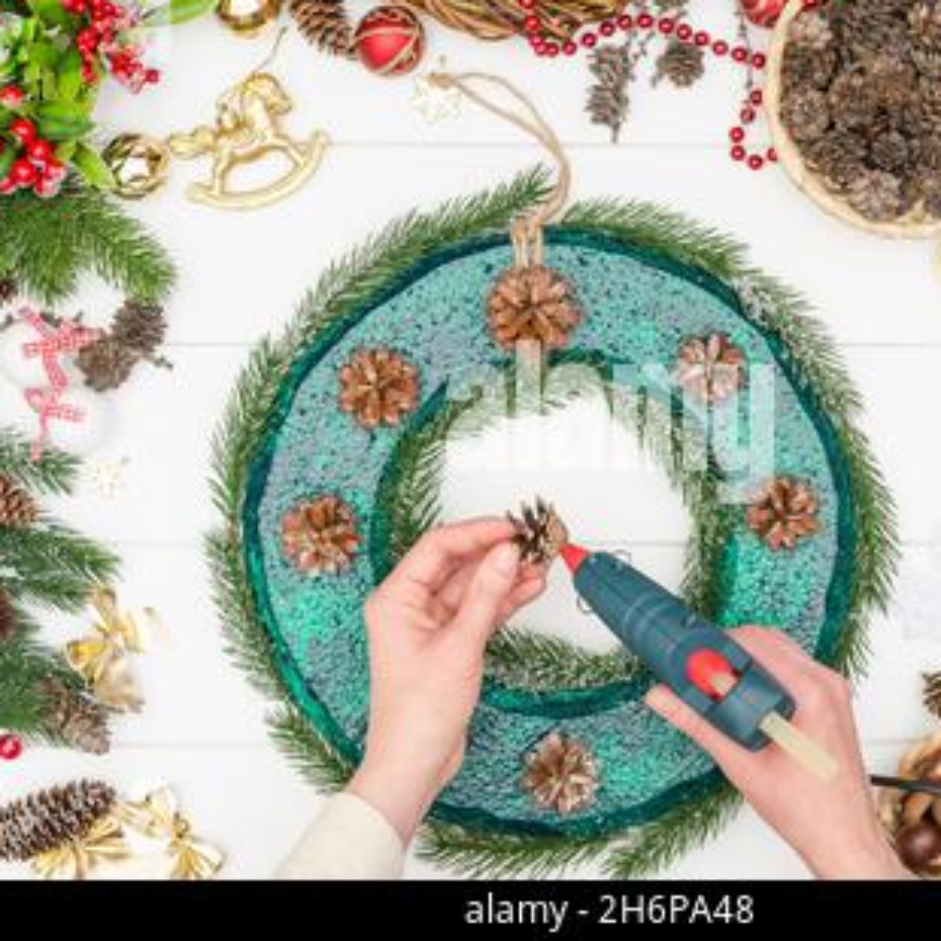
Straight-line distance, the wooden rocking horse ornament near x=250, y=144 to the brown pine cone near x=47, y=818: 1.4 feet.
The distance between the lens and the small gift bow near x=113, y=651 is 4.5 feet.
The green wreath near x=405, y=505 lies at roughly 4.4 feet from the camera.
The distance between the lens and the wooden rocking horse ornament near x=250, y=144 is 4.5 feet.
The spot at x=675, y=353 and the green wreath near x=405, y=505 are 0.6 feet apart.
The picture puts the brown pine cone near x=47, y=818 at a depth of 4.4 feet.
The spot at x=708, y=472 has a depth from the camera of 4.5 feet.
